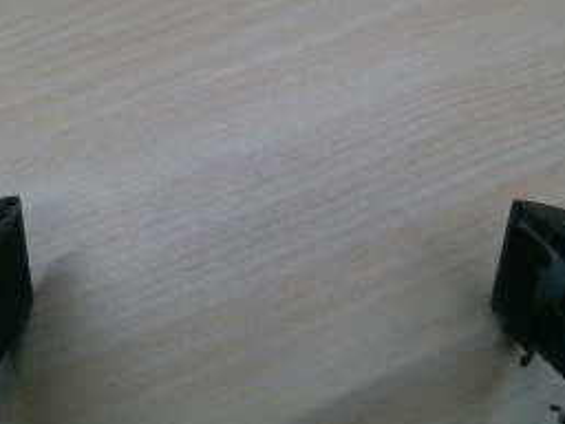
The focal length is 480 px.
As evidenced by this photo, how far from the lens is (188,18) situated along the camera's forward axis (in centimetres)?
12.8

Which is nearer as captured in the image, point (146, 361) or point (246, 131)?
point (146, 361)

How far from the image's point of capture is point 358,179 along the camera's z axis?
11.3 cm

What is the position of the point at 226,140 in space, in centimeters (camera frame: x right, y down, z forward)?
(-1.4, -1.7, 11.4)

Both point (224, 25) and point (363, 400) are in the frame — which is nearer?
point (363, 400)

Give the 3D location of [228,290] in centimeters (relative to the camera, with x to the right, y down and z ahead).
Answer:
(-1.1, 1.6, 10.0)

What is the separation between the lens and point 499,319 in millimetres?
103

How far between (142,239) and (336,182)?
0.046 m

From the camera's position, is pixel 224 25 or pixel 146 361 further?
pixel 224 25

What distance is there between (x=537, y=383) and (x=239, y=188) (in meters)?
0.070

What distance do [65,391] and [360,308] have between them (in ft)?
0.199

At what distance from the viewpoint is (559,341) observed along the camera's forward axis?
0.079m

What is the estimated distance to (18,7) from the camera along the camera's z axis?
124mm

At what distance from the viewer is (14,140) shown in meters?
0.108

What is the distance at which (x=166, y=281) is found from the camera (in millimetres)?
99

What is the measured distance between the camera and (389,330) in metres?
0.100

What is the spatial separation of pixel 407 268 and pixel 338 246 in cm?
1.5

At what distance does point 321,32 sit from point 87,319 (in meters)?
0.094

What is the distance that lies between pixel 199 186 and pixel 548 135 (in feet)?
0.279

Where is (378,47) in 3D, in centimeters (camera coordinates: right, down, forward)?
(2.5, -4.4, 13.0)

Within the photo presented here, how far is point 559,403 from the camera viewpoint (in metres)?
0.098
